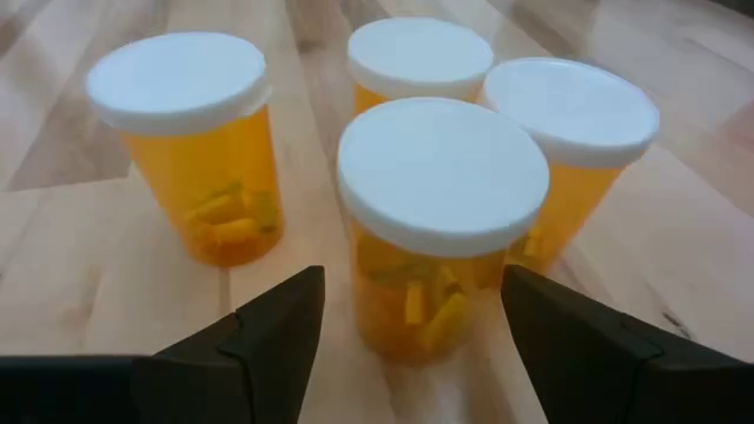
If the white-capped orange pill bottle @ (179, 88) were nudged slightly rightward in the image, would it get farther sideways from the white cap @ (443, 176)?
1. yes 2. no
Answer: 2
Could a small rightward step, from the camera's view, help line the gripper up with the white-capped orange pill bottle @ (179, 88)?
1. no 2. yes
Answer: 1
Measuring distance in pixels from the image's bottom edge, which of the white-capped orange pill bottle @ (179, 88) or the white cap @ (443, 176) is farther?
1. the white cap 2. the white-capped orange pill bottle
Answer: 2
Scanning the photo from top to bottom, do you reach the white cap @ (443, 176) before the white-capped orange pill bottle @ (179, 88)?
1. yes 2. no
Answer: 2
